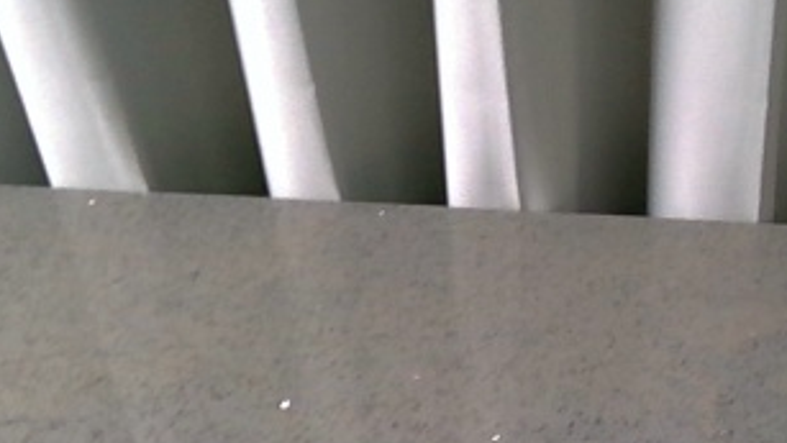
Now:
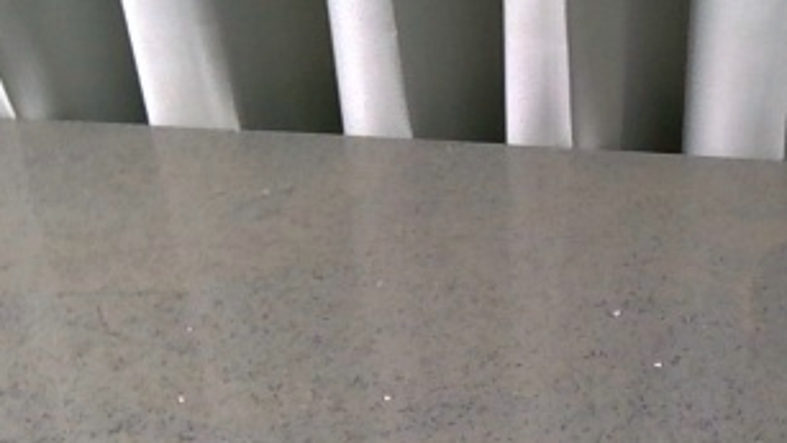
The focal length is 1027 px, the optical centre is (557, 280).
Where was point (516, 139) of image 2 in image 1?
[458, 201]
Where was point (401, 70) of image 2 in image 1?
[322, 129]
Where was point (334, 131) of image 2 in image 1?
[255, 194]
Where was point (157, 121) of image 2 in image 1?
[57, 183]
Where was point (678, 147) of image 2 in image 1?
[641, 207]
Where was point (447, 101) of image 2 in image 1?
[383, 152]
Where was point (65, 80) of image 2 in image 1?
out of view
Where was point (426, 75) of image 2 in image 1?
[352, 132]
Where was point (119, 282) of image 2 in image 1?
out of view
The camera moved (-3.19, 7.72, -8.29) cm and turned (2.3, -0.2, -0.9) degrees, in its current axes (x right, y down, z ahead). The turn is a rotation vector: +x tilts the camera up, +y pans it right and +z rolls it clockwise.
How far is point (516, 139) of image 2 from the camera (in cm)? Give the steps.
Same point in image 1: (458, 201)
Lens distortion: small
Corrected for the turn = (458, 201) rotated by (-2.3, 0.2, 0.9) degrees = (463, 241)
Shift in y = 241 - 139 = 102 px
Pixels from centre = 241 - 280 = -39 px
Depth = (focal length * move down - pixels from centre * move ahead) / shift = (1027 * 7.72 - (-39) * (-8.29)) / 102 = (7928.44 - 323.31) / 102 = 7605.13 / 102 = 74.6 cm
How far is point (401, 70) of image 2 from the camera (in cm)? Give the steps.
Same point in image 1: (322, 129)
Lens distortion: small
Corrected for the turn = (322, 129) rotated by (-2.3, 0.2, 0.9) degrees = (329, 167)
Shift in y = 167 - 70 = 97 px
Pixels from centre = 167 - 280 = -113 px
Depth = (focal length * move down - pixels from centre * move ahead) / shift = (1027 * 7.72 - (-113) * (-8.29)) / 97 = (7928.44 - 936.77) / 97 = 6991.67 / 97 = 72.1 cm
